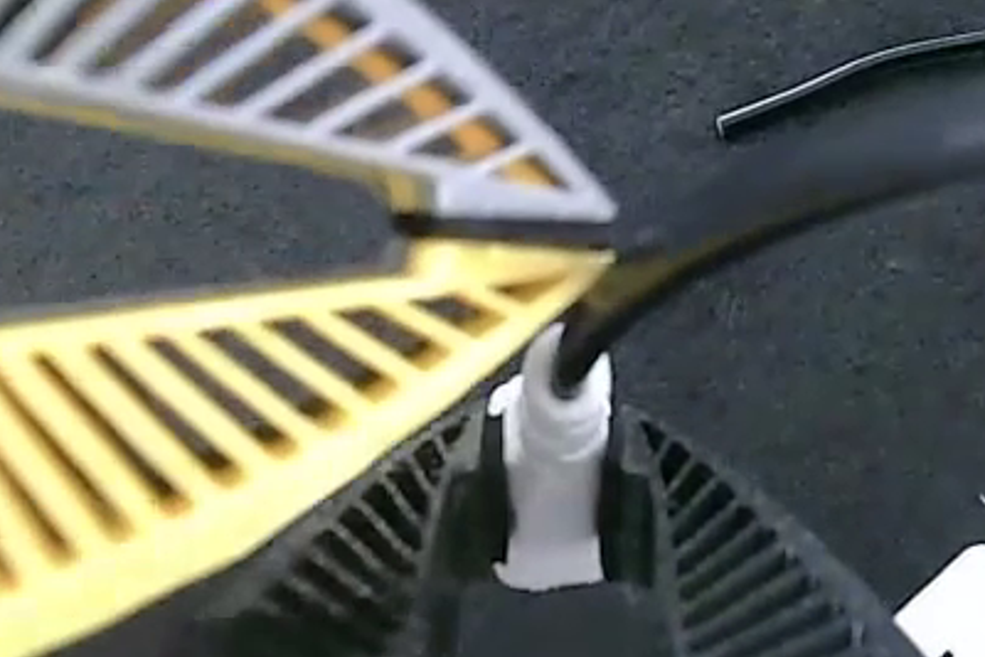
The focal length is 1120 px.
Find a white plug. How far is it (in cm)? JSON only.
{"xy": [555, 436], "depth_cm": 11.9}
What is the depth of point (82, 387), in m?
0.071
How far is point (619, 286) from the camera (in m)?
0.088
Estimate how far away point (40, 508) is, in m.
0.065
